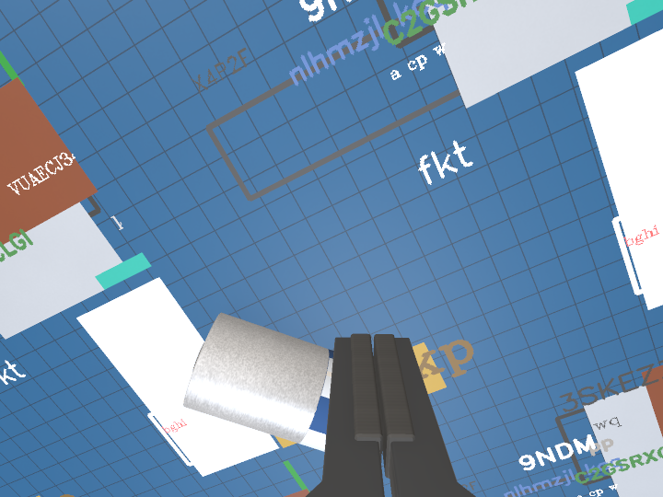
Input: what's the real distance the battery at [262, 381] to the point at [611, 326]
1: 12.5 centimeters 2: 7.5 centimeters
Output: 1
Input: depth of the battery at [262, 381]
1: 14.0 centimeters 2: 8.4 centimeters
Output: 1
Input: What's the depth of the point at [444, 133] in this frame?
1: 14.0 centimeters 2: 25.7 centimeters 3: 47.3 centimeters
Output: 1
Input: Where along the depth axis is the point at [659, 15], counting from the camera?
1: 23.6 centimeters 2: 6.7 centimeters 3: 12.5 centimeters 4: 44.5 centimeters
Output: 3
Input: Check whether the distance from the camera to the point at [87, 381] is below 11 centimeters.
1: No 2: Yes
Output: 1
